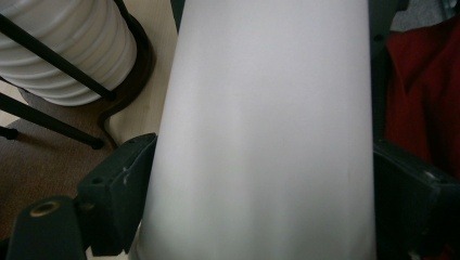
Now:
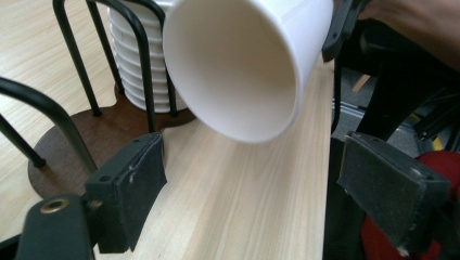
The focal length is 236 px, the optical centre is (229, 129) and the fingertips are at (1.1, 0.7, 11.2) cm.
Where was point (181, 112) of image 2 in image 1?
[118, 89]
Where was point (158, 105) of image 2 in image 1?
[82, 96]
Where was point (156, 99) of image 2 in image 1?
[74, 90]
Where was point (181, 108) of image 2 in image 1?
[115, 86]
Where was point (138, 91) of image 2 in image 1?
[49, 91]
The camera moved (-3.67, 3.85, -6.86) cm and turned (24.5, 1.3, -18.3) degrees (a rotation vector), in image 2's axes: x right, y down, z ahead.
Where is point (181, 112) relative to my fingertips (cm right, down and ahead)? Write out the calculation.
In image 1: (118, 89)
Lens distortion: small
Without the rotation = (118, 89) rotated by (-24.5, -1.3, 18.3) degrees = (115, 156)
Shift in x = 115 − 181 = -66 px
Pixels from centre = 115 − 229 = -114 px
Depth = (focal length × move right − pixels from centre × move ahead) / shift = (236 × (-3.67) − (-114) × (-6.86)) / (-66) = (-866.12 − 782.04) / (-66) = -1648.16 / (-66) = 25.0 cm
Right of the camera = (x − centre x) × depth / focal length = (181 − 229) × 25.0 / 236 = -5.1 cm
Down from the camera = (y − centre y) × depth / focal length = (112 − 129) × 25.0 / 236 = -1.8 cm
Offset = (right, down, depth) − fingertips = (-5.1, -1.8, 25.0) − (1.1, 0.7, 11.2) = (-6.2, -2.5, 13.8) cm
Is that point where the fingertips would close? no
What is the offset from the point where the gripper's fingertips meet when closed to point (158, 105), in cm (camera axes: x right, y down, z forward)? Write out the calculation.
In image 1: (82, 96)
Lens distortion: small
Without the rotation = (82, 96) rotated by (-24.5, -1.3, 18.3) degrees = (78, 151)
Shift in x = 78 − 158 = -80 px
Pixels from centre = 78 − 229 = -151 px
Depth = (focal length × move right − pixels from centre × move ahead) / shift = (236 × (-3.67) − (-151) × (-6.86)) / (-80) = (-866.12 − 1035.86) / (-80) = -1901.98 / (-80) = 23.8 cm
Right of the camera = (x − centre x) × depth / focal length = (158 − 229) × 23.8 / 236 = -7.2 cm
Down from the camera = (y − centre y) × depth / focal length = (105 − 129) × 23.8 / 236 = -2.4 cm
Offset = (right, down, depth) − fingertips = (-7.2, -2.4, 23.8) − (1.1, 0.7, 11.2) = (-8.3, -3.1, 12.6) cm
Is that point where the fingertips would close? no
